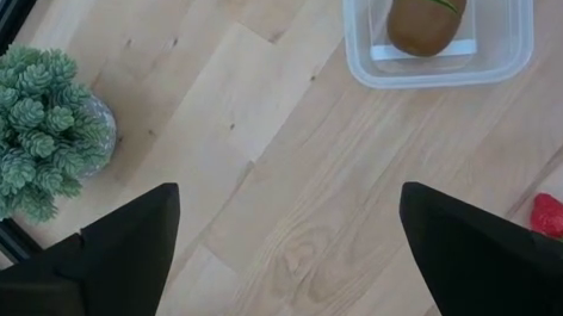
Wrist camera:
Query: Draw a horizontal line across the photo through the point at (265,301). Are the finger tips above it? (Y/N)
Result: Y
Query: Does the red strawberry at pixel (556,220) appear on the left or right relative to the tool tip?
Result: Right
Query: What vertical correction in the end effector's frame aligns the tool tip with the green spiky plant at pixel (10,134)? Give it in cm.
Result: Down: 3.8 cm
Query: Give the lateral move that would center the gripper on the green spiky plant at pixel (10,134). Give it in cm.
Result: Left: 19.0 cm
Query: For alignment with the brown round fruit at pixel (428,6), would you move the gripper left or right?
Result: Right
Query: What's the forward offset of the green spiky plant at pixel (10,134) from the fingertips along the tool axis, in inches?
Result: 6.4 in
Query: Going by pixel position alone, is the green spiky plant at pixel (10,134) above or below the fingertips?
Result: Above
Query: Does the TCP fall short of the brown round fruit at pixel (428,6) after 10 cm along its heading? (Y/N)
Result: Y
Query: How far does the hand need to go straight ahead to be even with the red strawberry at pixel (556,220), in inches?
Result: 5.4 in
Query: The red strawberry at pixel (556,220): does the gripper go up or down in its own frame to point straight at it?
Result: Down
